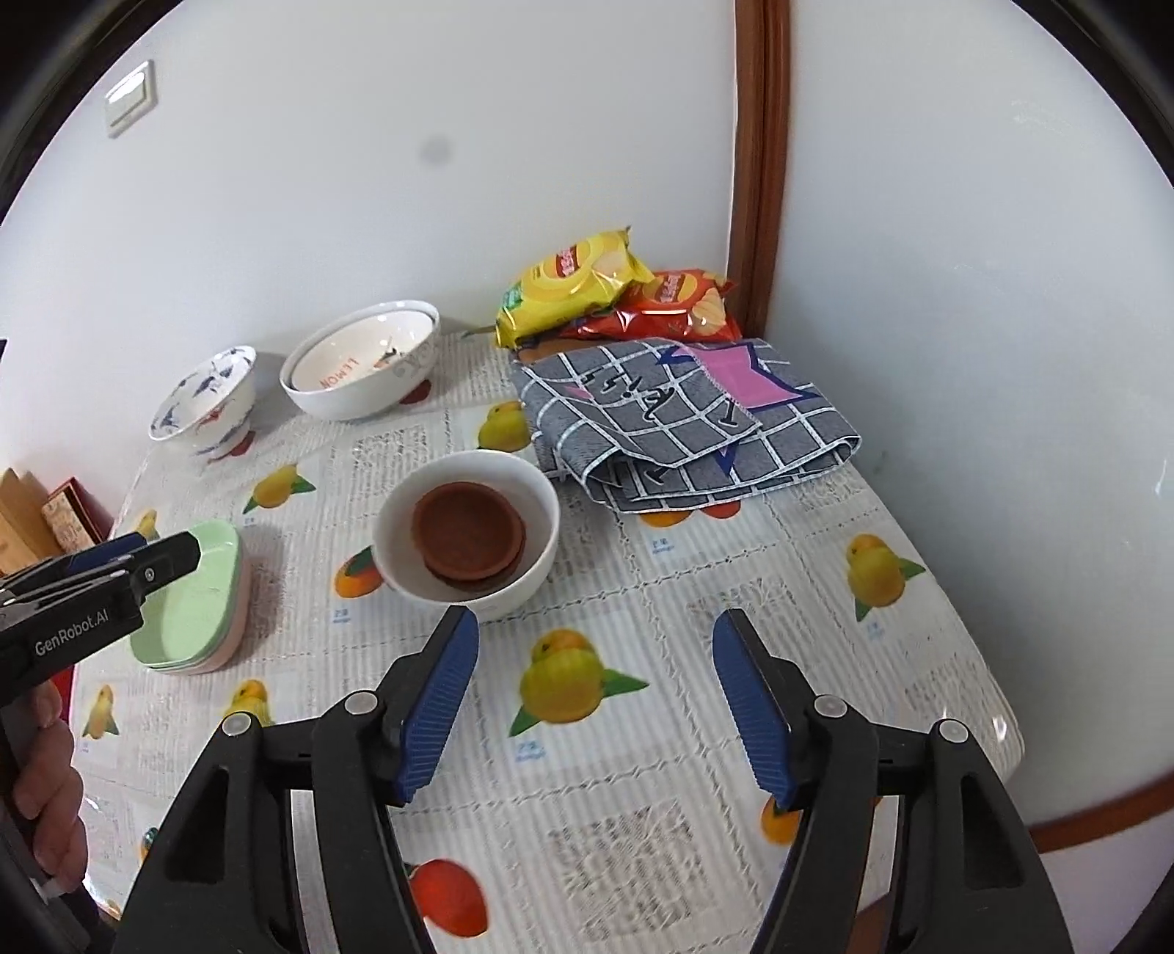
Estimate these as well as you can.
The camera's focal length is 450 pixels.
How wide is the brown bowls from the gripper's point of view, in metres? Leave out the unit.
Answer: 0.072
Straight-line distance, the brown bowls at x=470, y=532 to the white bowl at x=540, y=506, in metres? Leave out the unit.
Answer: 0.048
